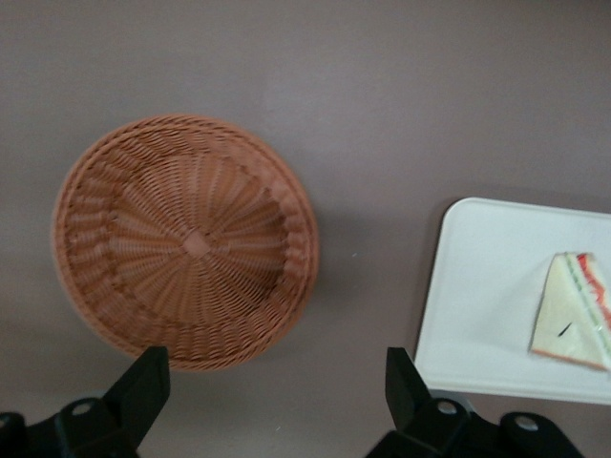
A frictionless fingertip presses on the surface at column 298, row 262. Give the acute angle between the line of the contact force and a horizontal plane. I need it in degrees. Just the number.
33
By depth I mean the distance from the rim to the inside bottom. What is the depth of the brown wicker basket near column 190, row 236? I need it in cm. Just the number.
4.7
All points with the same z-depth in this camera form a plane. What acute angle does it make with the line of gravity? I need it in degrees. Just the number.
79
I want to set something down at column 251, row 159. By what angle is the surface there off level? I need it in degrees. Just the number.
60
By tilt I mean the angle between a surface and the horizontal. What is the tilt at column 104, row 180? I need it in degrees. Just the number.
55
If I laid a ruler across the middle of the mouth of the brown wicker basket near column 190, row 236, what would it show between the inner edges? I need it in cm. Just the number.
27.3
